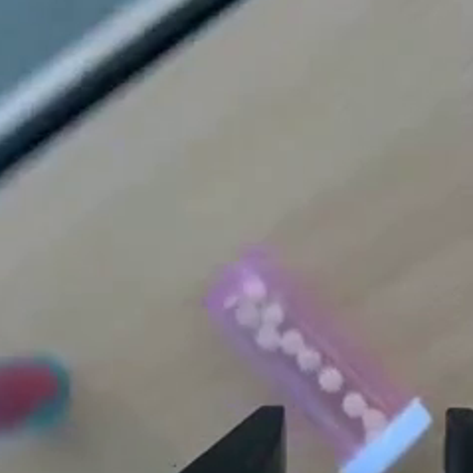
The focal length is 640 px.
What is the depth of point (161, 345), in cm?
18.9
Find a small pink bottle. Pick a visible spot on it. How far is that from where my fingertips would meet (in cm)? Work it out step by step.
Where the fingertips would meet: at (367, 435), depth ≈ 11.0 cm
Small pink bottle: at (371, 416), depth ≈ 17.3 cm
Ahead = object depth - fingertip depth = 17.3 - 11.0 = 6.3 cm
Right of the fingertips ≈ 0.7 cm
Down from the fingertips ≈ 0.6 cm
Distance = √(ahead² + right² + down²) = √(6.3² + 0.7² + 0.6²) = 6.4 cm
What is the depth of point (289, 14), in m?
0.179
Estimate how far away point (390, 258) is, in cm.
17.5
